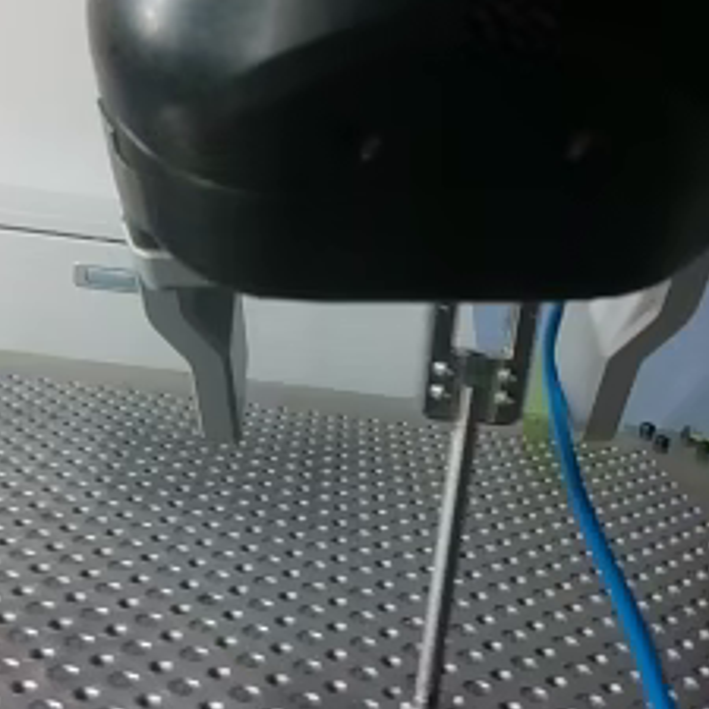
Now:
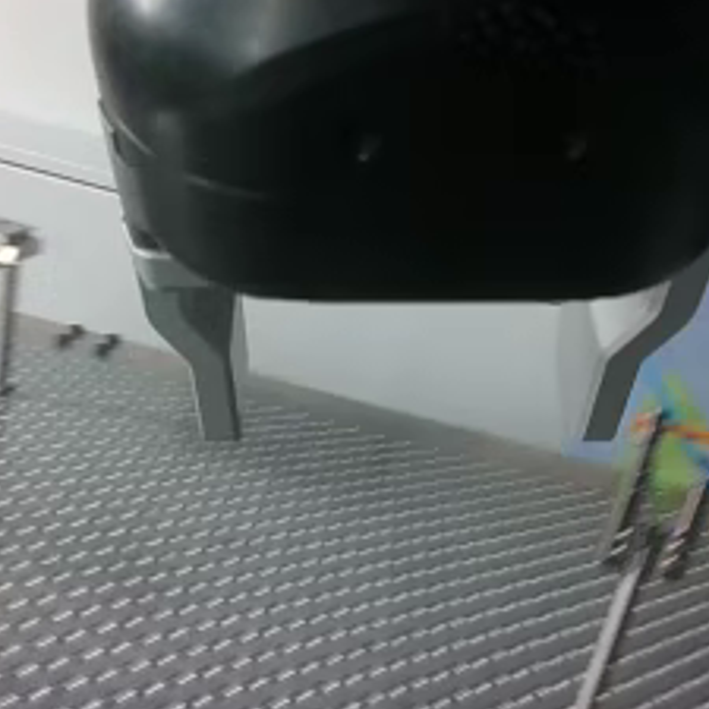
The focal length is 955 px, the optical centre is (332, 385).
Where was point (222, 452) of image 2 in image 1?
[64, 431]
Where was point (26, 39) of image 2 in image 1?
out of view
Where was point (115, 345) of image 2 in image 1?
out of view
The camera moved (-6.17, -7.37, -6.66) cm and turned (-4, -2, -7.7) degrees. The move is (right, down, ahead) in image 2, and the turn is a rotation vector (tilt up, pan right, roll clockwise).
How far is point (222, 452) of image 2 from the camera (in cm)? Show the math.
Same point in image 1: (64, 431)
Lens distortion: small
With the camera's turn undone = (64, 431) rotated by (4, 2, 7.7) degrees = (100, 331)
Disparity in x = 100 − 222 = -122 px
Pixels from centre = 100 − 332 = -232 px
Depth = (focal length × move right − pixels from centre × move ahead) ÷ disparity = (955 × (-6.17) − (-232) × (-6.66)) ÷ (-122) = (-5892.35 − 1545.12) ÷ (-122) = -7437.47 ÷ (-122) = 61.0 cm
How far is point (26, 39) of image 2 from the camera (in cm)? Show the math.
Same point in image 1: out of view, so can't triangulate
Depth ≈ 136.6 cm
